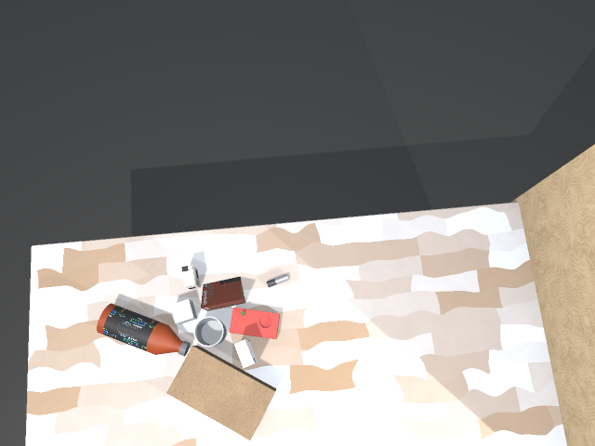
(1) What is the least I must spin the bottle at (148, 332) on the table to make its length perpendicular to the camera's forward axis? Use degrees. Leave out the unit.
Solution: 20
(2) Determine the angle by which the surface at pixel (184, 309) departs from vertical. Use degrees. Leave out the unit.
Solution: 90
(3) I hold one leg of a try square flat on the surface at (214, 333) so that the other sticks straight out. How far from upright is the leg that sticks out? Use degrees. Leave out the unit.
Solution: 0
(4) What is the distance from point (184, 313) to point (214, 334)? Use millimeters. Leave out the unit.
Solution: 84
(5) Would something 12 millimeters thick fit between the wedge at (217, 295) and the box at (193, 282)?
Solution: no
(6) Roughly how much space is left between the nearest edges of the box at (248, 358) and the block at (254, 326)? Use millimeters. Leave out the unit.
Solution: 9
